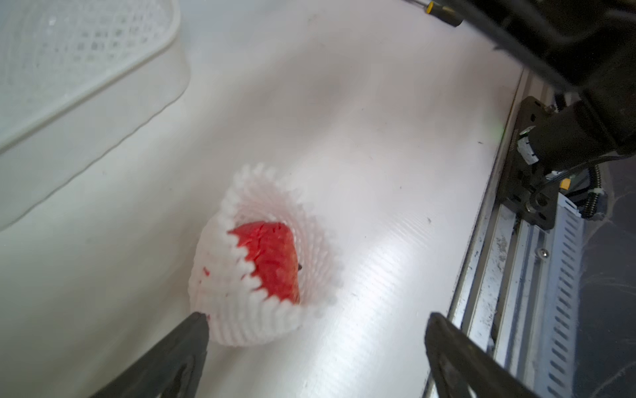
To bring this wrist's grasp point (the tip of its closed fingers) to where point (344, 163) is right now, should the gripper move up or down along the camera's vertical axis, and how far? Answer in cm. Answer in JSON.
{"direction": "up", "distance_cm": 8.5}

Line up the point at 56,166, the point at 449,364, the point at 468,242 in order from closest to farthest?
the point at 449,364 → the point at 56,166 → the point at 468,242

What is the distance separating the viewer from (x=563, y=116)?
25.8cm

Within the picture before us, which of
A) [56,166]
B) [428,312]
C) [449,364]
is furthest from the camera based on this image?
[428,312]

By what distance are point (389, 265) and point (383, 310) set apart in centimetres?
3.8

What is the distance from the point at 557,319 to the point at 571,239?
0.100 m

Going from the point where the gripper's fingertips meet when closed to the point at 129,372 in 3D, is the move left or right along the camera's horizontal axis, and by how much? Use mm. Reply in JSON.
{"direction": "left", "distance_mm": 54}

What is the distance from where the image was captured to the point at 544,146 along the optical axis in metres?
0.270

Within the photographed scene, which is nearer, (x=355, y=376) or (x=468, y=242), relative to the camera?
(x=355, y=376)

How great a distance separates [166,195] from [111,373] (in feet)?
0.394

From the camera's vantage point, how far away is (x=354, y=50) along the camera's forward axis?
0.991 feet

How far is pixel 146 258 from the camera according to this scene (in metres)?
0.173

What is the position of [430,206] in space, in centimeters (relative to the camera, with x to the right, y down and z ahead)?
(12.5, 0.9, 24.5)

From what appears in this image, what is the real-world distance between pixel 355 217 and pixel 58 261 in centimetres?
23.6

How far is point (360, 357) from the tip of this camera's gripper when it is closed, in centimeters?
11.8

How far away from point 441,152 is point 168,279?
0.307 meters

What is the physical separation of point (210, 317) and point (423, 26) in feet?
1.494

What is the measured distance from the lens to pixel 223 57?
9.94 inches

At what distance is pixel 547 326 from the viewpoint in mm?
221

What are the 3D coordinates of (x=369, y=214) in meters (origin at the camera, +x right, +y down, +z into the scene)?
(0.053, 0.016, 0.226)

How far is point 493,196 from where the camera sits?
26.7 cm

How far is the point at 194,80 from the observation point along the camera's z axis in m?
0.234

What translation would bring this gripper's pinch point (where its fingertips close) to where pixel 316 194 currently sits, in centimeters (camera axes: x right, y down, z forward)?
(-0.1, -5.3, 12.6)

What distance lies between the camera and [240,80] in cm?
24.7

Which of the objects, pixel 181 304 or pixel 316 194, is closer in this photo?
pixel 181 304

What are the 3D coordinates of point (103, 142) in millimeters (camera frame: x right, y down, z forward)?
(-175, -42, 182)
